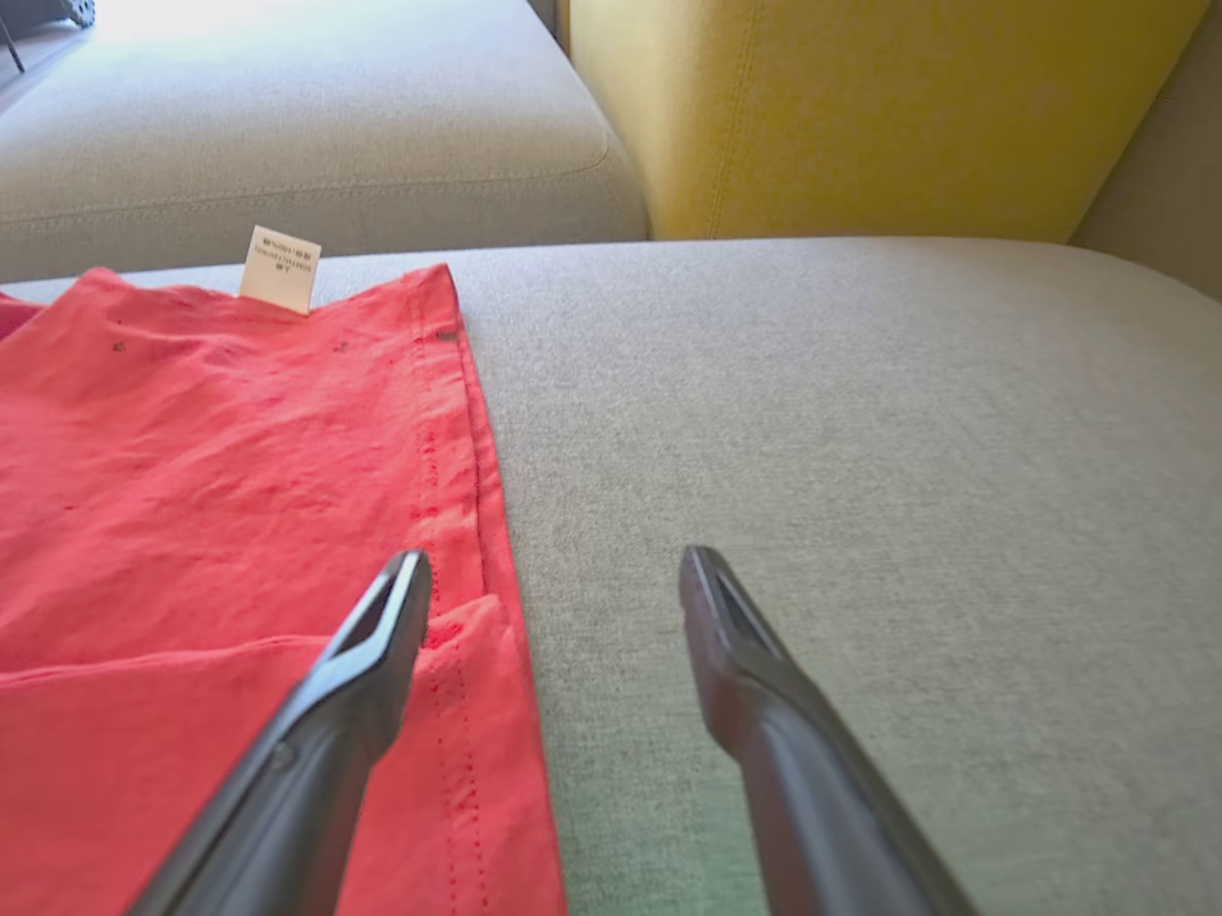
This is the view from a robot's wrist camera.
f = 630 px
1. Would you say the white label is wider than 4 cm? True or false?
false
2. To bring the red garment @ (83, 495) over to the cushion @ (373, 126), does the robot need to move it down or up in the image?
up
3. To put the red garment @ (83, 495) where the white label is, should it go right or left in the photo?
right
